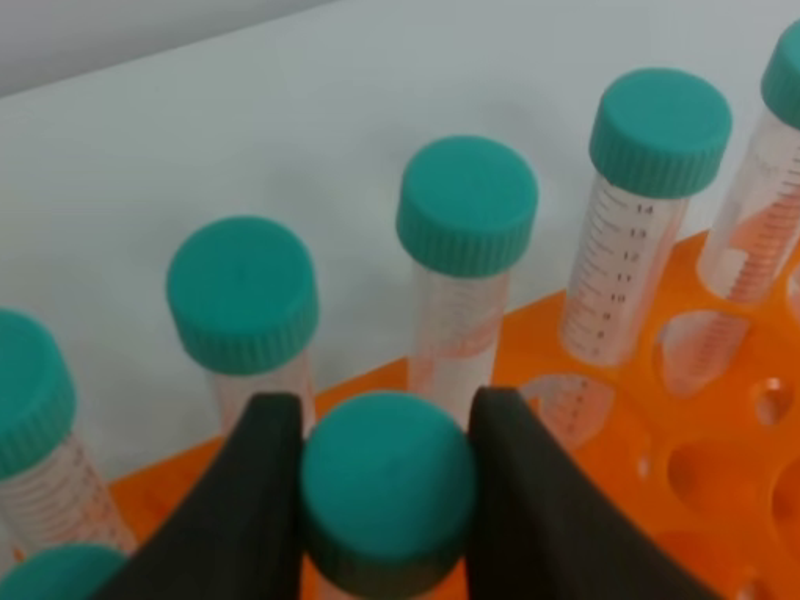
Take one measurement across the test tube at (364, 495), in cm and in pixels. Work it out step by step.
True span: about 1.9 cm
Edges: (301, 495), (476, 495)
Apparent span = 476 - 301 = 175 px
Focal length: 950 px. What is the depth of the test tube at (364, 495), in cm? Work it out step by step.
Distance = focal length * true span / apparent span = 950 * 1.9 / 175 = 10.3 cm
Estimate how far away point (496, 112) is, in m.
0.379
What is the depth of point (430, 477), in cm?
10.6
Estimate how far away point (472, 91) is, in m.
0.387
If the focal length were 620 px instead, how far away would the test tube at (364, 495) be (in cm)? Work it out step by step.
Distance = focal length * true span / apparent span = 620 * 1.9 / 175 = 6.7 cm
